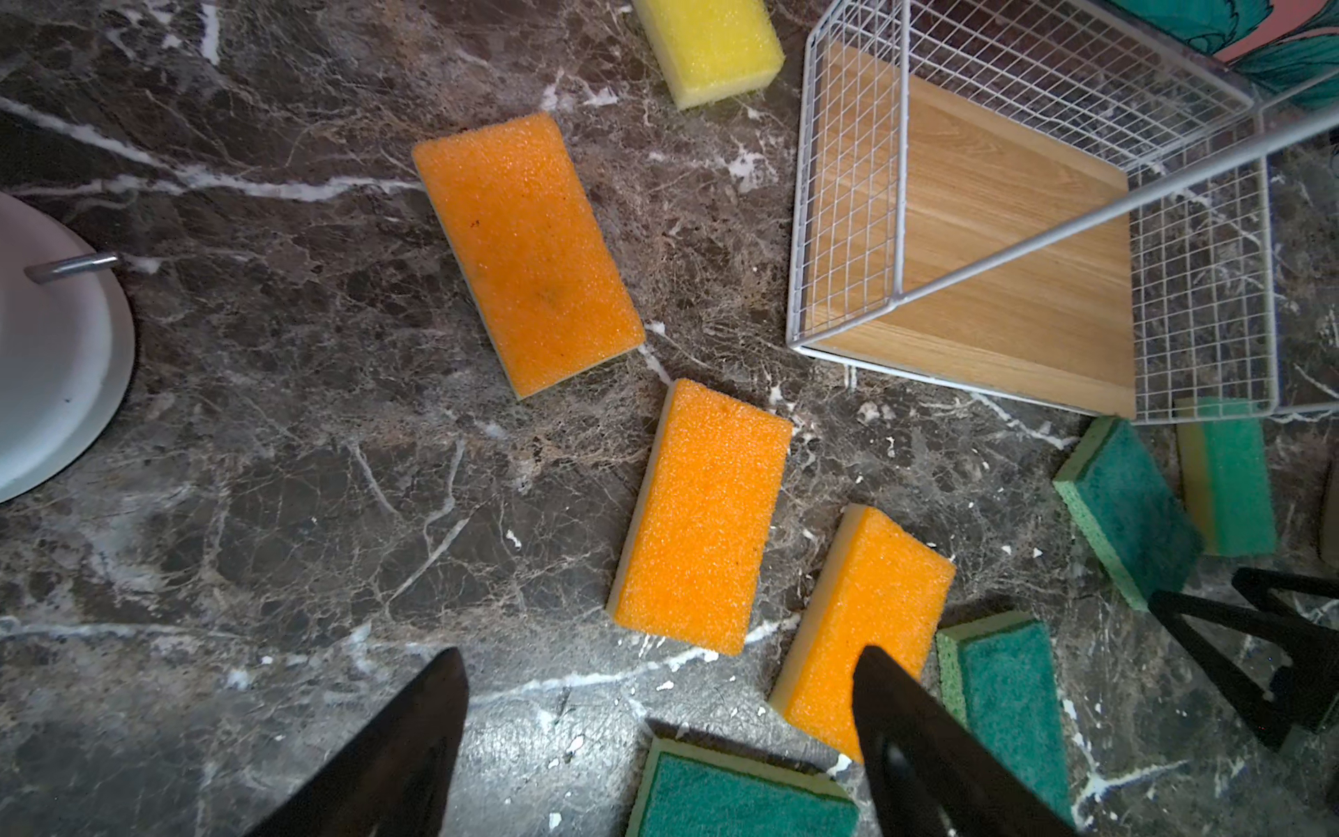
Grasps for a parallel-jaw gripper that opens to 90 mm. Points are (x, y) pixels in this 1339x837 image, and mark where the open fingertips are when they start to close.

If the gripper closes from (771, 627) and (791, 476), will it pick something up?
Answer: No

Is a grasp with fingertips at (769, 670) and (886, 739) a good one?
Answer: No

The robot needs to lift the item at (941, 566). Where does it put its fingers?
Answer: [[794, 606], [909, 672]]

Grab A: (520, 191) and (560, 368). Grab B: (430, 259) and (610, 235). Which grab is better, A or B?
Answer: B

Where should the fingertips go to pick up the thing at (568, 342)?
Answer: [[443, 293], [612, 234]]

